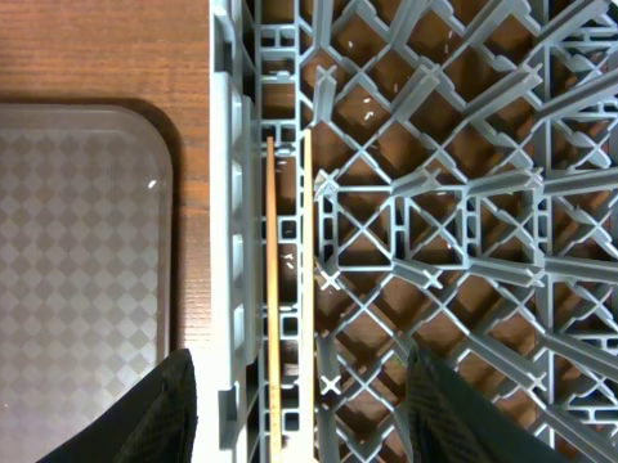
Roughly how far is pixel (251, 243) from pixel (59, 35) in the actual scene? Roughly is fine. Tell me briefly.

~0.22 m

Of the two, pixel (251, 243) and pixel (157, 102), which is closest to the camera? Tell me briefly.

Pixel (251, 243), by the look of it.

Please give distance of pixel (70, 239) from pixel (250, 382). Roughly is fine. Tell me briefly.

About 0.17 m apart.

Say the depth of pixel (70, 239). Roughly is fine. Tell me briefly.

The camera is 0.30 m from pixel (70, 239).

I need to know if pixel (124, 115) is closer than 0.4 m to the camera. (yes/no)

yes

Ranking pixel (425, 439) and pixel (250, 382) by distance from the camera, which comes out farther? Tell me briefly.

That would be pixel (250, 382).

